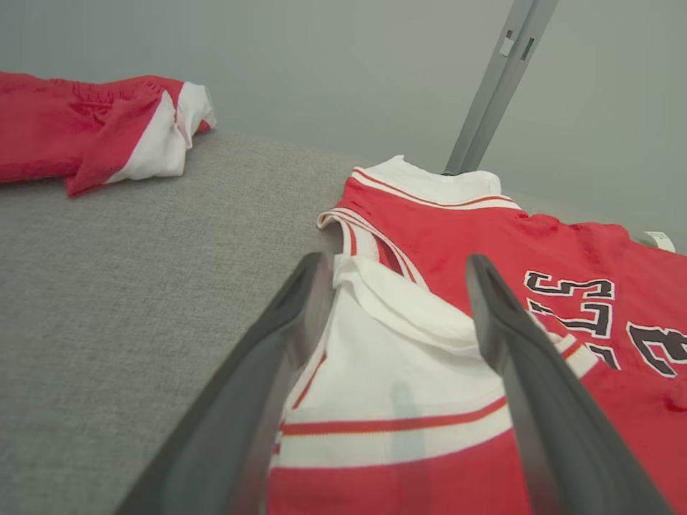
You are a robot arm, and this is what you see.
1. Say which is more distant from the camera: the surface at column 464, row 477 or the grey metal post at pixel column 499, row 71.
the grey metal post at pixel column 499, row 71
2. Estimate the camera's range to the surface at column 115, row 477. A rough figure will do.
0.12 m
3. Of the surface at column 194, row 182 and the surface at column 284, row 104, which lies nearer to the camera?
the surface at column 194, row 182
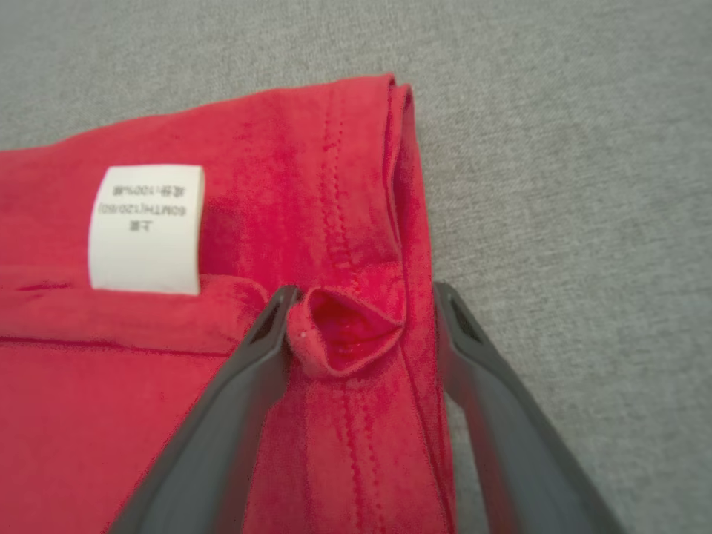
4. Estimate the camera's range to the label at pixel column 147, row 229. A rough figure will do.
0.09 m
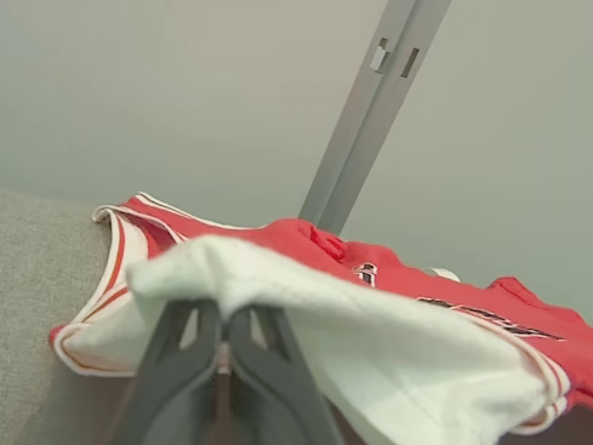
5. Estimate the camera's range to the surface at column 239, row 204. A rough figure will do.
0.74 m
